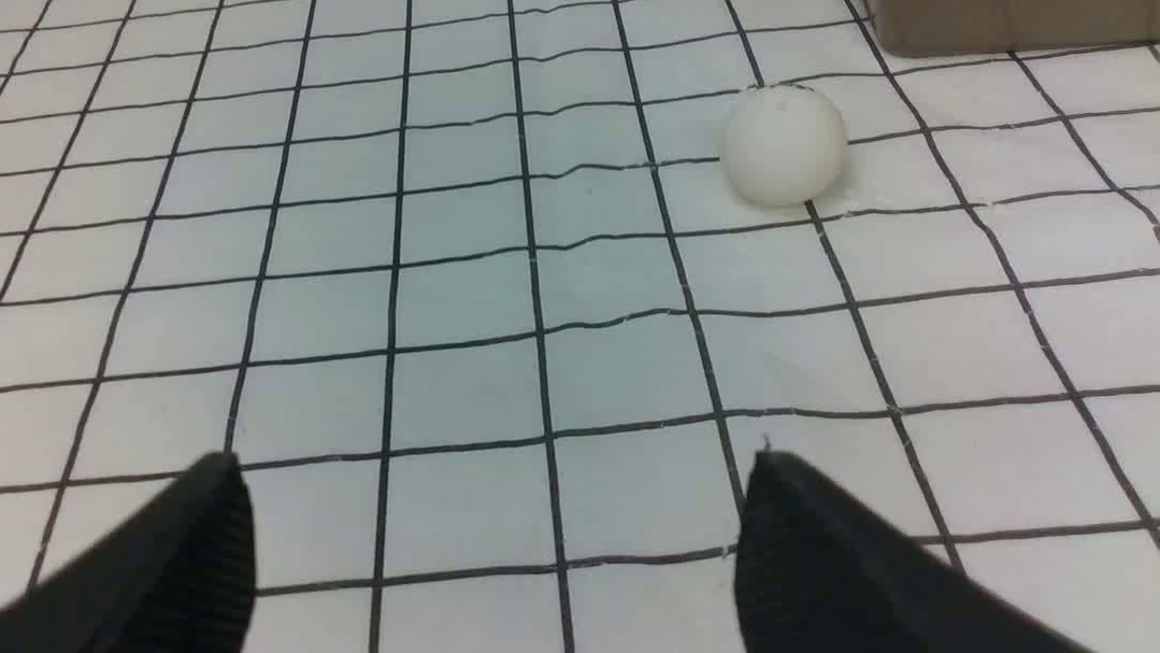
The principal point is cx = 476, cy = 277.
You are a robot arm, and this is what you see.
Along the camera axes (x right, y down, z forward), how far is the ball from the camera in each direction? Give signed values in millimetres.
(99, -42, 311)
